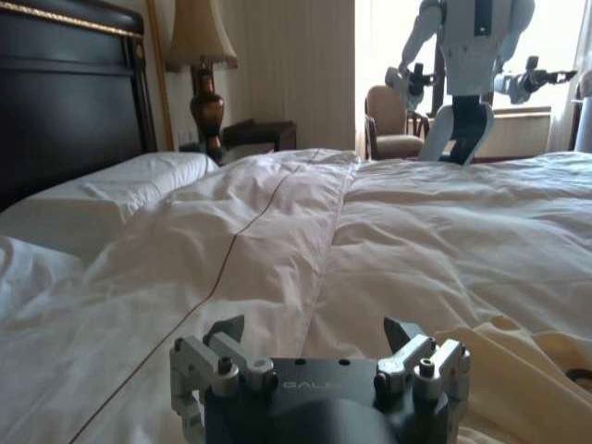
proximity winner the pillow at x=103, y=198 vs the dark headboard at x=65, y=92 - The pillow.
the surface at x=22, y=363 camera depth - 356 mm.
the surface at x=95, y=217 camera distance - 829 mm.
the surface at x=224, y=258 depth value - 536 mm.
distance from the pillow at x=103, y=198 to the dark headboard at x=65, y=92 - 569 mm.
lens-to-surface at x=23, y=193 distance - 1022 mm.
the surface at x=12, y=74 vs the surface at x=358, y=24 farther - The surface at x=358, y=24.
